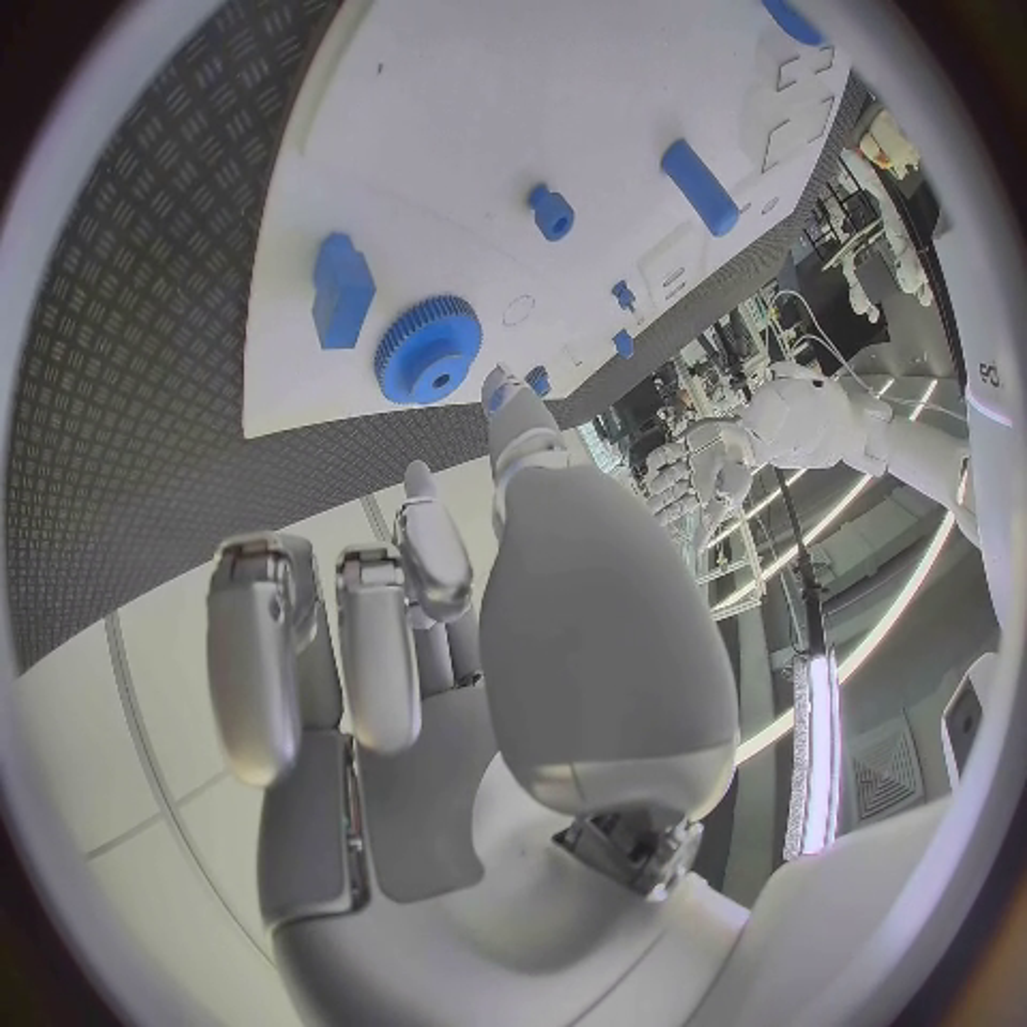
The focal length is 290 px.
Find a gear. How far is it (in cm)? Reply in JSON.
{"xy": [428, 349], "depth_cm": 12.1}
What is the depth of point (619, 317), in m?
0.247
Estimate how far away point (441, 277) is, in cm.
10.6
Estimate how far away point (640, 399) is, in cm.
167.7
